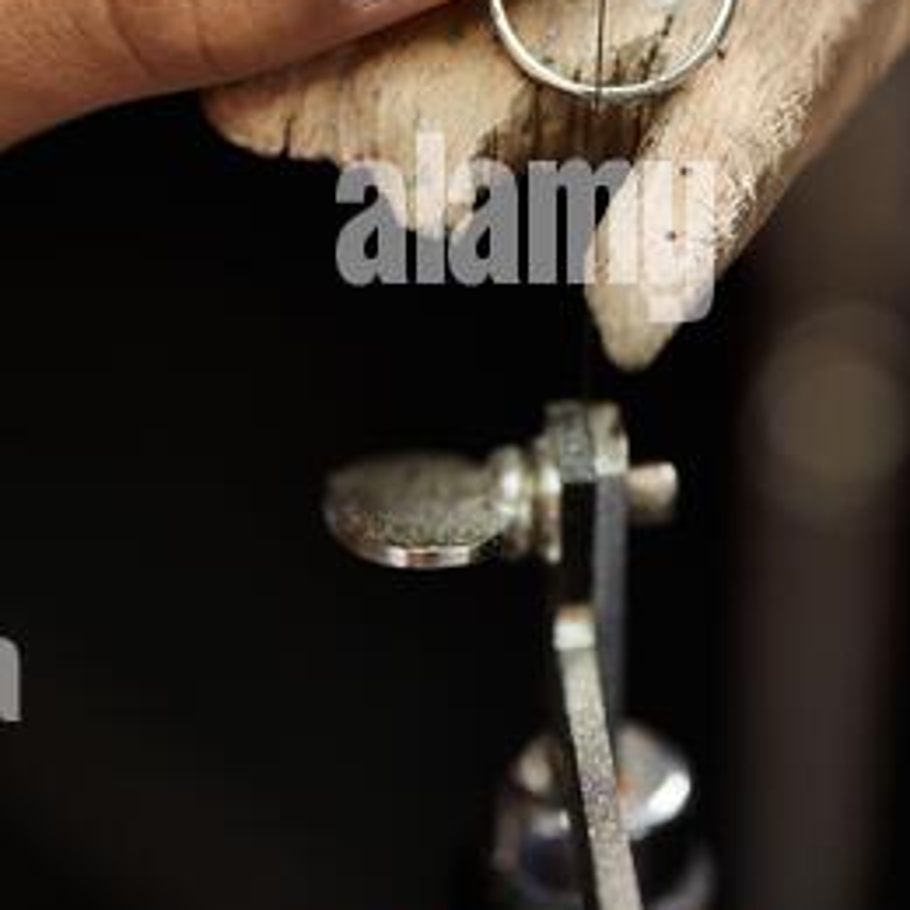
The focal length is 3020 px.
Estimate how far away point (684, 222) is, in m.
0.24
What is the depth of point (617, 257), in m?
0.23
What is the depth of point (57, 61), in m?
0.26
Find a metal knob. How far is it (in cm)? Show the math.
Location: (470, 505)
Edge pixels: (327, 516), (677, 495)
Size in pixels = √((677 - 327)² + (516 - 495)²) = 351 px
Physical size ≈ 2.9 cm
Depth = focal length × physical size / size in pixels = 3020 × 2.9 / 351 = 25.0 cm
